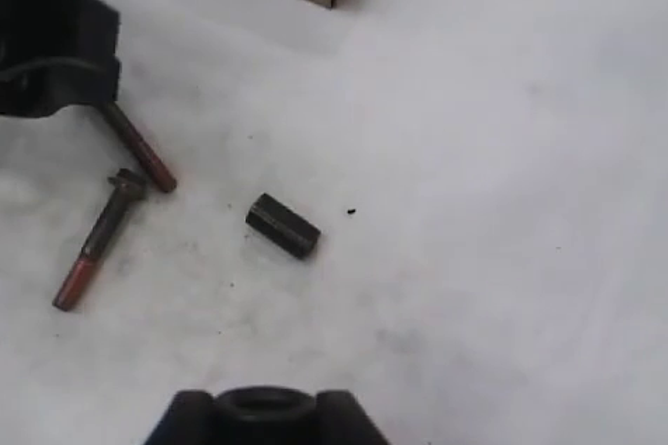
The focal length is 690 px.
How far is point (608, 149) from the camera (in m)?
0.349
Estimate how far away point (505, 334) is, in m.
0.328
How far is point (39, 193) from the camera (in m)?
0.342
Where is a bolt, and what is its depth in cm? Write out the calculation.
Position in the image: (128, 183)
Endpoints: (70, 311), (133, 173)
Apparent size = √((133 − 70)² + (311 − 173)²) = 152 px
Actual size ≈ 7.2 cm
Depth = focal length × actual size ÷ apparent size = 690 × 7.2 ÷ 152 = 32.7 cm
